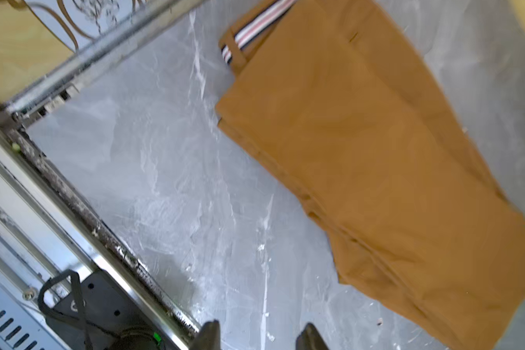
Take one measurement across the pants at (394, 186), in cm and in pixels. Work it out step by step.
Physical span ≈ 54.6 cm
Edge pixels: (254, 7), (505, 328)
Apparent span = sqrt((505 - 254)^2 + (328 - 7)^2) = 407 px
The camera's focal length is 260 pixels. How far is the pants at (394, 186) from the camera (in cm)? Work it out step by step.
Distance = focal length * physical span / apparent span = 260 * 54.6 / 407 = 34.9 cm
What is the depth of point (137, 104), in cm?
31.1
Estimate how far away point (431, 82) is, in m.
0.390
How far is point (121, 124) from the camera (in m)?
0.307
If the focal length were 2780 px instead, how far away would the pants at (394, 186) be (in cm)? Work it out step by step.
Distance = focal length * physical span / apparent span = 2780 * 54.6 / 407 = 372.9 cm
